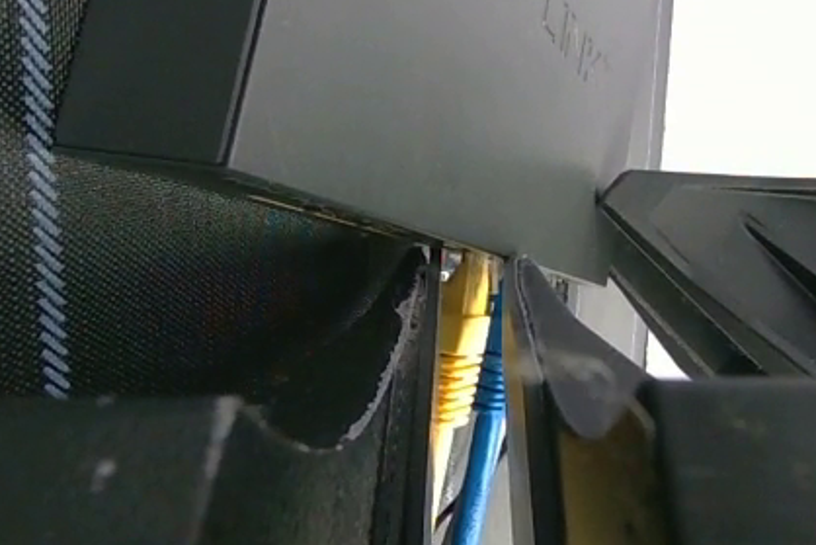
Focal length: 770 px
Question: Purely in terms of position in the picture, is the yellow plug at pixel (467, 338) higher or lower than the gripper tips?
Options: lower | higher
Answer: lower

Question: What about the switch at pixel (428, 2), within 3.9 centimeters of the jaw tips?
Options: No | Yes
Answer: No

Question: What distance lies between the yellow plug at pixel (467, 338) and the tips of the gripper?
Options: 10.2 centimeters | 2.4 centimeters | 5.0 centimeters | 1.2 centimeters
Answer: 1.2 centimeters

